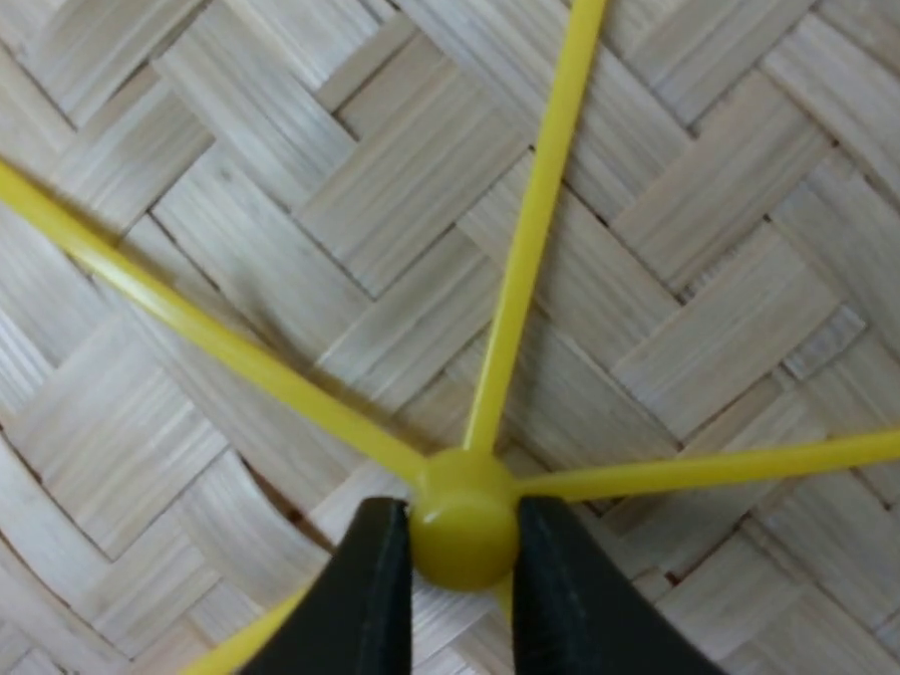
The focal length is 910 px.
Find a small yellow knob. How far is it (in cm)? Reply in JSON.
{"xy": [465, 535], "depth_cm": 10.7}
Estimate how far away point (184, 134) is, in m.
0.12
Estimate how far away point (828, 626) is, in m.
0.13
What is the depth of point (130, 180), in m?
0.12
